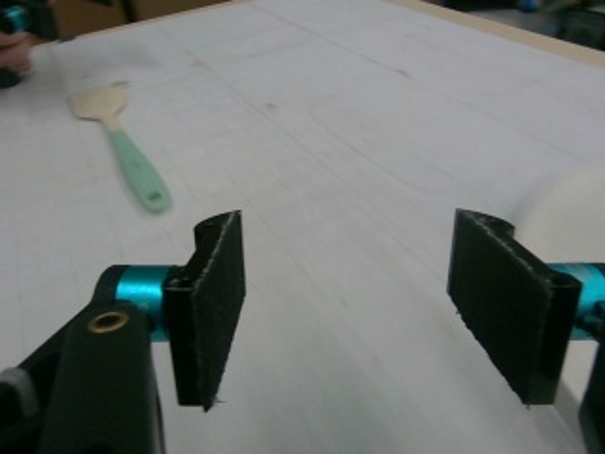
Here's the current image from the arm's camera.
Range to the spatula at [131, 152] (metres)?
0.283 metres.
Please compare the spot at [562, 333] and the spot at [577, 367] and say which is nearer to the camera.
The spot at [562, 333].
Which one is closer to the lens, the spot at [535, 347] or the spot at [103, 195], in this image?
The spot at [535, 347].
